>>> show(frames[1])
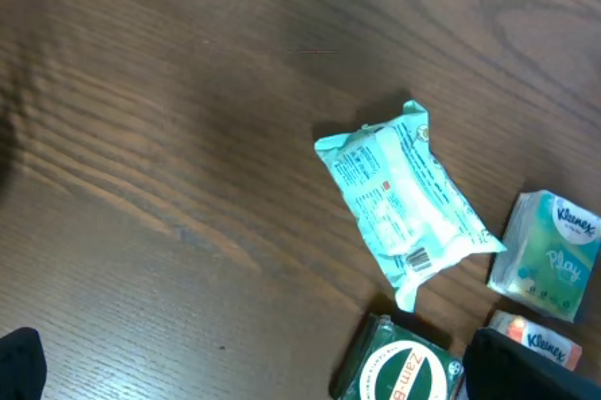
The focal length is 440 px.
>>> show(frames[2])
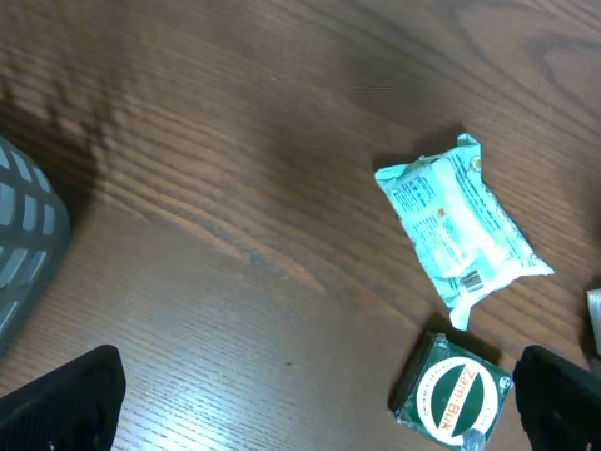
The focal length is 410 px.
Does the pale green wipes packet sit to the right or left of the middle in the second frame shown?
right
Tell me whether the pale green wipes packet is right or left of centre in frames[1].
right
